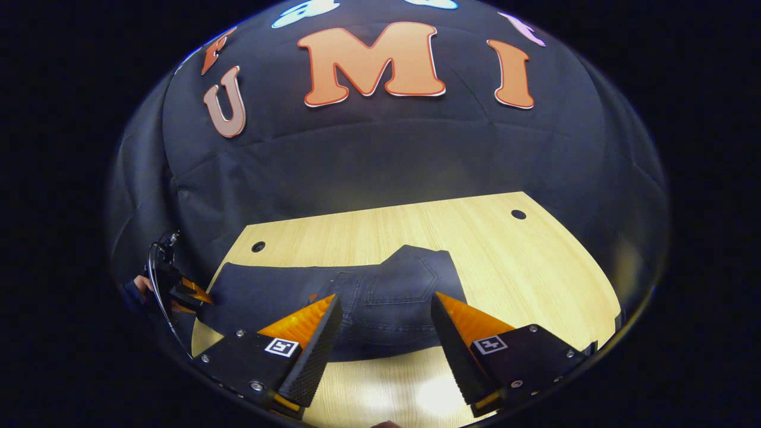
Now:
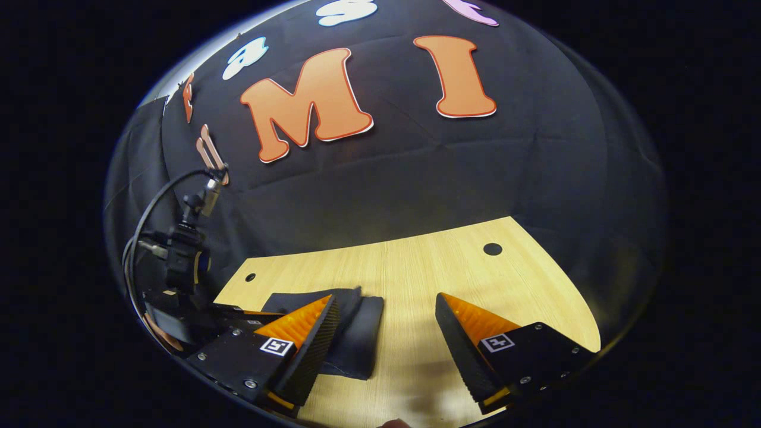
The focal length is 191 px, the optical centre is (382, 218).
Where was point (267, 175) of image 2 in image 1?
[305, 122]
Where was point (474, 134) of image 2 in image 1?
[515, 120]
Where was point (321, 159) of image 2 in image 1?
[383, 110]
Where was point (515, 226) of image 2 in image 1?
[530, 200]
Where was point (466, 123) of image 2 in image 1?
[512, 110]
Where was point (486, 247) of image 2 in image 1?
[513, 213]
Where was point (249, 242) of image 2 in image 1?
[248, 206]
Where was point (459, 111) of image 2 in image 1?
[509, 100]
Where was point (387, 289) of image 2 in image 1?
[445, 244]
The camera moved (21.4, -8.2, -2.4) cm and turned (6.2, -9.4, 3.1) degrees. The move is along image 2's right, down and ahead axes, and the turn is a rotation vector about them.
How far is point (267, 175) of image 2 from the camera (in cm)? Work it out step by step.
In image 1: (305, 122)
Lens distortion: too large to triangulate
Estimated depth ≈ 49.6 cm
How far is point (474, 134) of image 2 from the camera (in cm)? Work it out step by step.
In image 1: (515, 120)
Lens distortion: too large to triangulate
Estimated depth ≈ 37.9 cm
